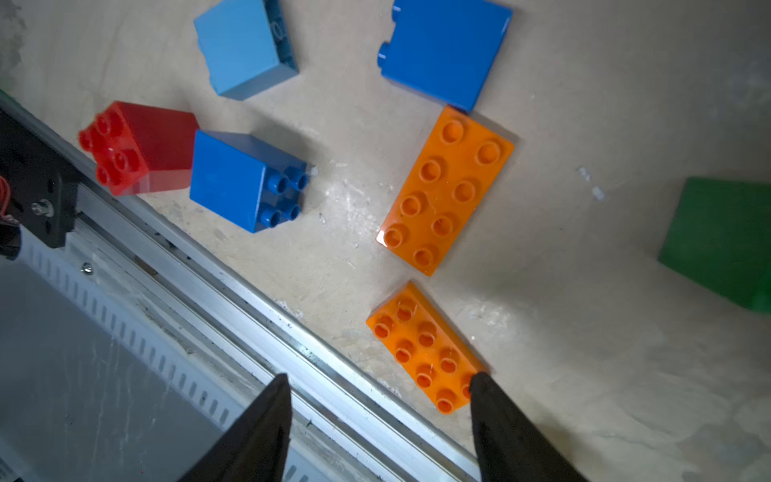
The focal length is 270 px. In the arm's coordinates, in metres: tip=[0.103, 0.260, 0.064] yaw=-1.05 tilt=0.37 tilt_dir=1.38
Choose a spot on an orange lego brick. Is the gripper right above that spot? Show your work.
Orange lego brick: pixel (408, 323)
Where the gripper would land: (407, 325)
Gap right in the picture ~ 0.000 m
Gap up in the picture ~ 0.000 m
Picture right, in the arm's axes = (cos(yaw), sin(yaw)) = (cos(-1.05), sin(-1.05)) = (0.498, -0.867)
Picture up, in the arm's axes = (-sin(yaw), cos(yaw)) = (0.867, 0.498)
Move = gap right * picture right + gap up * picture up = 0.000 * (0.498, -0.867) + 0.000 * (0.867, 0.498) = (0.000, 0.000) m
Goal = tip + move = (0.103, 0.260) + (0.000, 0.000) = (0.103, 0.260) m
Length of the move = sqrt(0.000**2 + 0.000**2) = 0.000 m
Lined up (within 0.02 m)? 0.000 < 0.02, so yes
